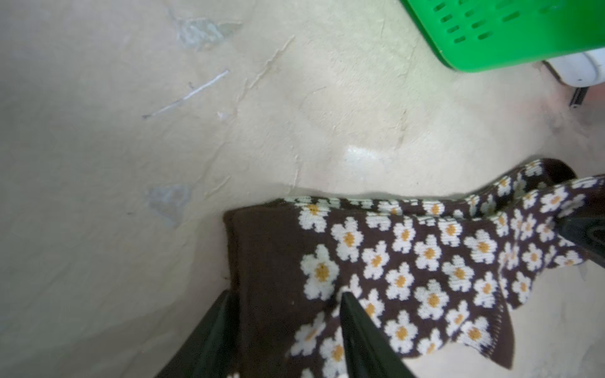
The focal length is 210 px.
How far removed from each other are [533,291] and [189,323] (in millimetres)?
280

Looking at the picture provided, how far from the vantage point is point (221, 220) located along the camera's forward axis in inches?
3.65

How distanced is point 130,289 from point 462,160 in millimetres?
204

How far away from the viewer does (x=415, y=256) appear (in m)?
0.115

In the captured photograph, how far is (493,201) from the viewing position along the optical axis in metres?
0.158

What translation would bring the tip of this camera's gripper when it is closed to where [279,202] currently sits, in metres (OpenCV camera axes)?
(-0.007, -0.042, 0.006)

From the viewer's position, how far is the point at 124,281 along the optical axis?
0.081 metres

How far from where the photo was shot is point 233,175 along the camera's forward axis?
0.095 meters

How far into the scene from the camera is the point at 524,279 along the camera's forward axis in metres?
0.158

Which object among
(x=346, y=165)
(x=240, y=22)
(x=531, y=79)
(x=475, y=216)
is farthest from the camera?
(x=531, y=79)

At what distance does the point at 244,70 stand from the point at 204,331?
0.097 m

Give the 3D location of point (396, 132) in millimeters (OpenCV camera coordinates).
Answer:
(63, -29, 129)

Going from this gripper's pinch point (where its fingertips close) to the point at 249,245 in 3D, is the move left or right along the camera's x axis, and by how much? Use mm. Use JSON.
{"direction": "left", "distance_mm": 18}

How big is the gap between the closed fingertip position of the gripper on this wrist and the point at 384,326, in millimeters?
51

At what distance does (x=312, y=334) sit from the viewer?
0.087m

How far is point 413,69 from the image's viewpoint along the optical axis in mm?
133

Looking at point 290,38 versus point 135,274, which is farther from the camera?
point 290,38

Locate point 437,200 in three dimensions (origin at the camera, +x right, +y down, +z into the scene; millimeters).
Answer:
(94, 10, 138)

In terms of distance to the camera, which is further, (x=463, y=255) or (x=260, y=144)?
(x=463, y=255)

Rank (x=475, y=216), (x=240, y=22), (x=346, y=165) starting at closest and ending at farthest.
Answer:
1. (x=240, y=22)
2. (x=346, y=165)
3. (x=475, y=216)

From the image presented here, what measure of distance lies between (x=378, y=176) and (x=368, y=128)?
0.088 feet

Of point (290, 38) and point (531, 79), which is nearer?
point (290, 38)

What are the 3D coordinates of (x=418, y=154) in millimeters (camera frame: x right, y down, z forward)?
(80, -18, 135)

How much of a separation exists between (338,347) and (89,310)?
9.3cm

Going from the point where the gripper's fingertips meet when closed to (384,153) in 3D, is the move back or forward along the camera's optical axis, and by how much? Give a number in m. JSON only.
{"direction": "forward", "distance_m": 0.030}

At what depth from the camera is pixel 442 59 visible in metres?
0.143
